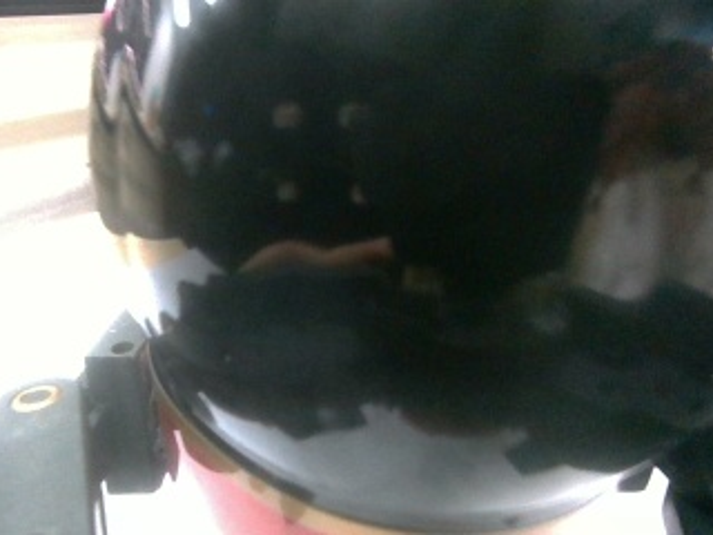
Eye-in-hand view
Q: What's the distance to point (1, 462) from the camera position?
A: 5.7 cm
Q: What's the camera's distance to point (172, 420)?
A: 8.1 cm
Q: what depth is point (653, 23) at
A: 4.4 cm
Q: What's the range from the camera to point (473, 502)?
A: 6.9 cm
